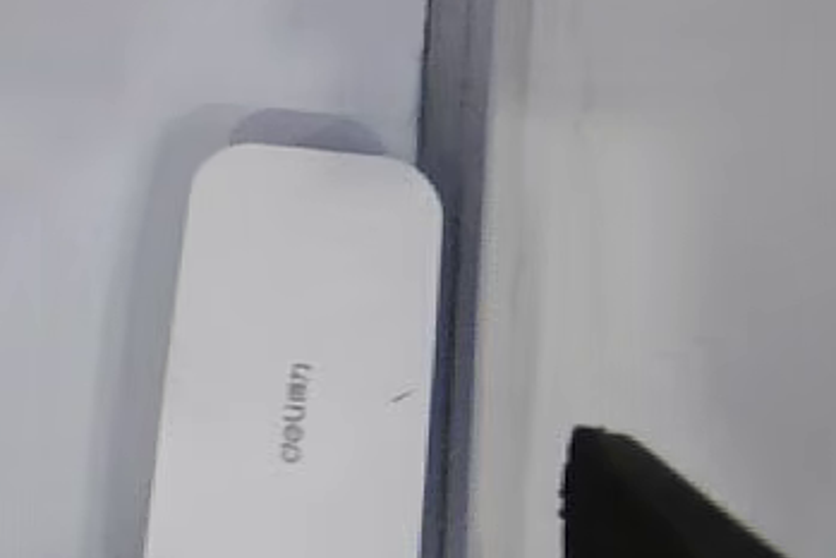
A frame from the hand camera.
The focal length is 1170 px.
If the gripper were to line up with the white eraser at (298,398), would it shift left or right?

Hmm, right.

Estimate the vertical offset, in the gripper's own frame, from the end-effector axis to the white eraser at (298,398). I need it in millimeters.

You'd move 65mm down.

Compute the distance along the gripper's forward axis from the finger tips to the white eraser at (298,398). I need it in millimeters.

Close to 130mm.

